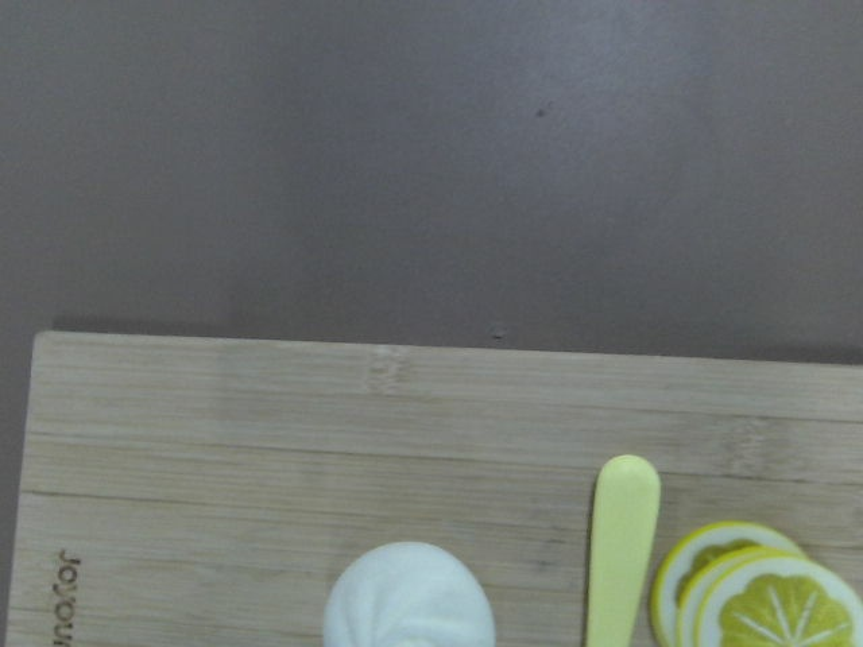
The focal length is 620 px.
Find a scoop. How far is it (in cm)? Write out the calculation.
Pixel: (627, 484)
Edges: (591, 549), (648, 554)
Size in the image = sqrt((648 - 591)**2 + (554 - 549)**2) = 57 px
True size ~ 2.0 cm
Depth = focal length * true size / size in the image = 620 * 2.0 / 57 = 21.8 cm
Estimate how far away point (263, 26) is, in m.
0.272
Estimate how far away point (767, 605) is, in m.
0.206
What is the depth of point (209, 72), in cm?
27.2
